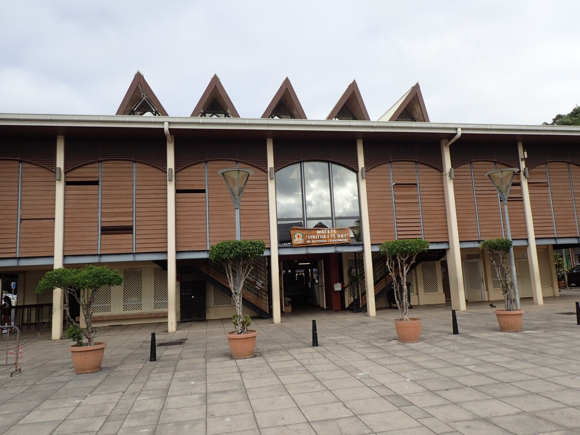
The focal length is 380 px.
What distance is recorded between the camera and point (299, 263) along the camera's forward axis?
23312 millimetres

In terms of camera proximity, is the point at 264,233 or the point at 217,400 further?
the point at 264,233

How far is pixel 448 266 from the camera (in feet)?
54.7

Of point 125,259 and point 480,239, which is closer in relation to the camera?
point 125,259

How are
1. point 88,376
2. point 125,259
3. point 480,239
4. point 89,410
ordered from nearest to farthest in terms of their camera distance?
point 89,410
point 88,376
point 125,259
point 480,239

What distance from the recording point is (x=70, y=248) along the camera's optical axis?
14.0 metres

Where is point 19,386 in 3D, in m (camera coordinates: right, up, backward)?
(-5.33, -3.32, -7.43)

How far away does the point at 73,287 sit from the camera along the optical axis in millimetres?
8969

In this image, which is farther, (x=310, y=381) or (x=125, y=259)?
(x=125, y=259)

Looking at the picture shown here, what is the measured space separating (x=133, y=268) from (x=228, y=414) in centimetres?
1336

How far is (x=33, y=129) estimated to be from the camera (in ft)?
44.3

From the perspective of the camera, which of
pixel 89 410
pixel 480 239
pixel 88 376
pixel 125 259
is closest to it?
pixel 89 410

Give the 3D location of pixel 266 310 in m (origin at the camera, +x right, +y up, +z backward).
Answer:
(-1.04, -4.11, -16.73)

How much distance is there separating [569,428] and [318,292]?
54.2ft

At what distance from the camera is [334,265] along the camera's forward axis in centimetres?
1877

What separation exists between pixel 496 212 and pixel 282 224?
9891 millimetres

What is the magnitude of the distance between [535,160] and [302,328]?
543 inches

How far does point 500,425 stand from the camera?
470 centimetres

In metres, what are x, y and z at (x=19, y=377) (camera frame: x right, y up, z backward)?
(-5.80, -3.43, -8.10)

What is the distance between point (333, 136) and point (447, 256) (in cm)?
740

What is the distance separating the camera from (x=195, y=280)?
56.7 ft

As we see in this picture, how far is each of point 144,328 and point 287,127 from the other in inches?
397

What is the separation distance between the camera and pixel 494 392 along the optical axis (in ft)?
19.4
